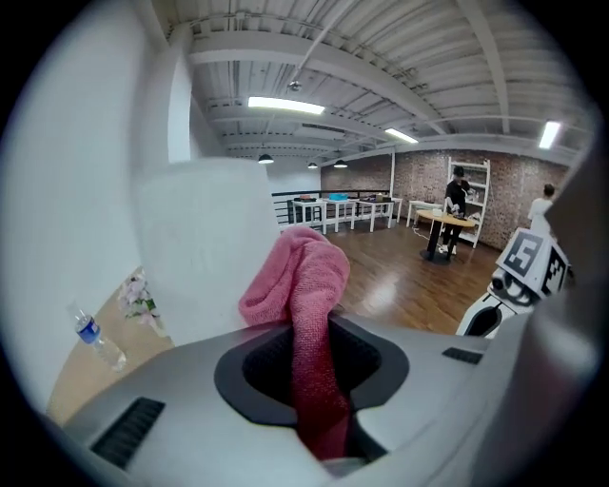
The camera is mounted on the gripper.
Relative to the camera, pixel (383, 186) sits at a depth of 475 cm.
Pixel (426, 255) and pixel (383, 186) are 360 cm apart.
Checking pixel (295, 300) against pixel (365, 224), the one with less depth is pixel (295, 300).
